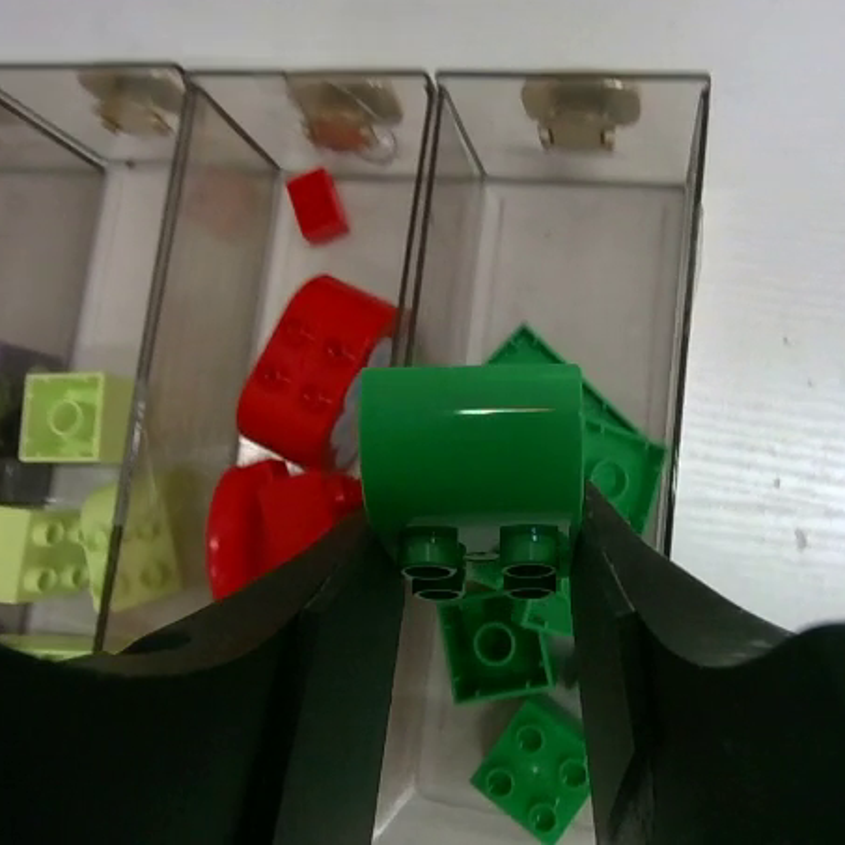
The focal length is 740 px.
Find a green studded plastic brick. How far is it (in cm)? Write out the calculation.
Pixel: (73, 411)
Edges: (74, 460), (76, 373)
Span in the image = sqrt((76 - 74)**2 + (460 - 373)**2) = 87 px
True span ~ 3.1 cm
Depth = focal length * true span / span in the image = 740 * 3.1 / 87 = 26.4 cm
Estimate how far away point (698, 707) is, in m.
0.048
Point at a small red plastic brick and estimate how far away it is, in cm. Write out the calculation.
Pixel: (314, 196)
Edges: (305, 175), (329, 239)
Span in the image = sqrt((329 - 305)**2 + (239 - 175)**2) = 68 px
True span ~ 2.6 cm
Depth = focal length * true span / span in the image = 740 * 2.6 / 68 = 28.3 cm
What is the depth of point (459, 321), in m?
0.267
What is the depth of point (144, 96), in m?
0.250
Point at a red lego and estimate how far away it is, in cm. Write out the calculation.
Pixel: (334, 331)
Edges: (283, 456), (359, 289)
Span in the image = sqrt((359 - 283)**2 + (456 - 289)**2) = 183 px
True span ~ 5.9 cm
Depth = focal length * true span / span in the image = 740 * 5.9 / 183 = 23.9 cm
